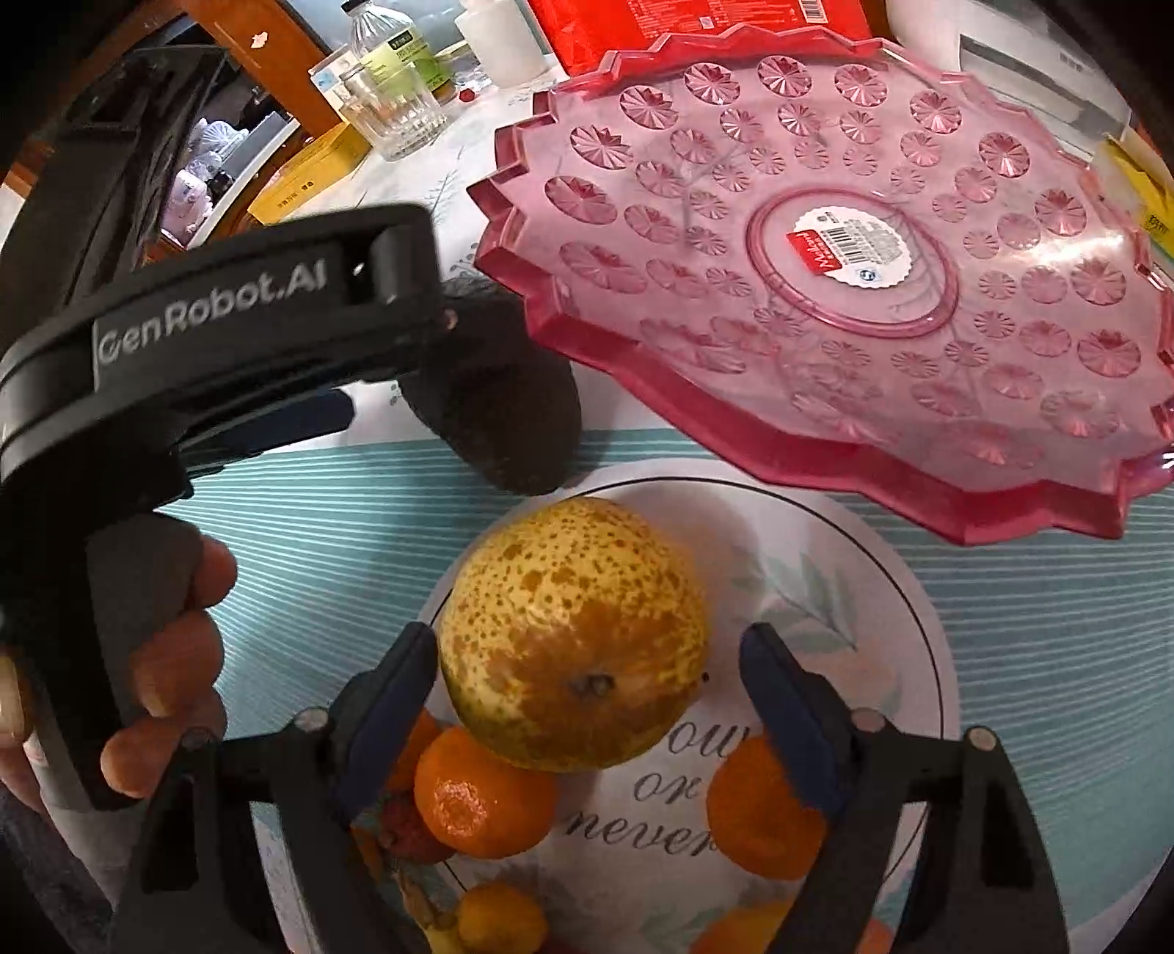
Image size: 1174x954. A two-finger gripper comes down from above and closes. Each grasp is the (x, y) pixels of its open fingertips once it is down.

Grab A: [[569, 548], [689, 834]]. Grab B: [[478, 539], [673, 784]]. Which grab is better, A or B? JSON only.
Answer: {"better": "B", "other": "finger_hits_object"}

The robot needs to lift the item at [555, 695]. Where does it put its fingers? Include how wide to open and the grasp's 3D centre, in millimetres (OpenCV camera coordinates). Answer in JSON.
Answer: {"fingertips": [[545, 495], [641, 782]], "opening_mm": 82, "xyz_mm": [1, 33, 112]}

